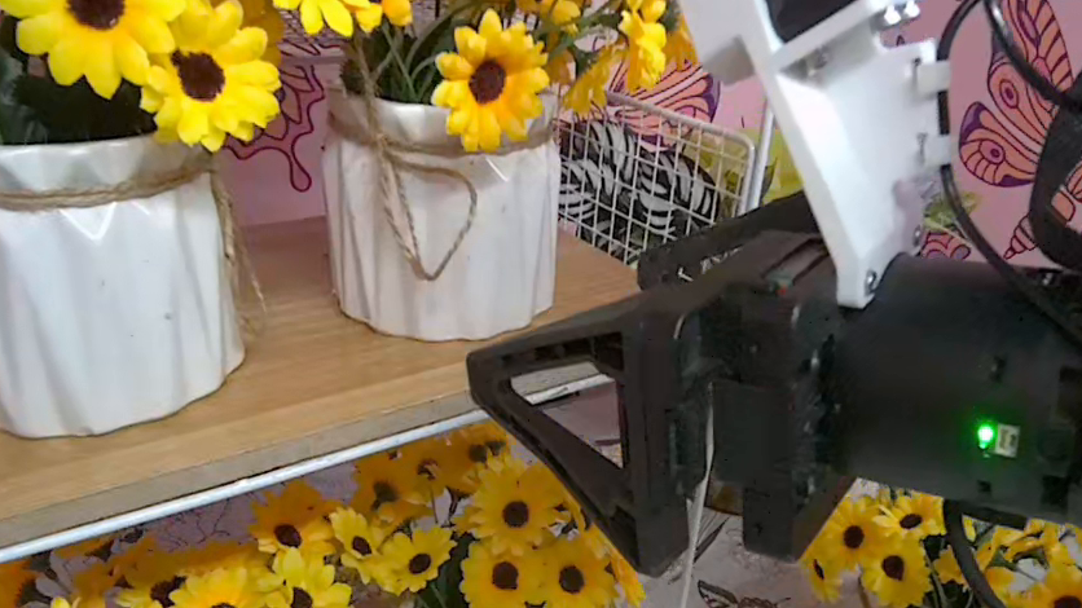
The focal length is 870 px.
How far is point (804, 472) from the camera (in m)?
0.208
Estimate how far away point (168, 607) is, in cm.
36.0
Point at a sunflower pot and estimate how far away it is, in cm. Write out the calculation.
Pixel: (74, 308)
Edge pixels: (56, 145), (81, 435)
Apparent size = √((81 - 56)² + (435 - 145)²) = 291 px
Physical size ≈ 7.7 cm
Depth = focal length × physical size / apparent size = 870 × 7.7 / 291 = 23.0 cm
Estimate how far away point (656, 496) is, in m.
0.205
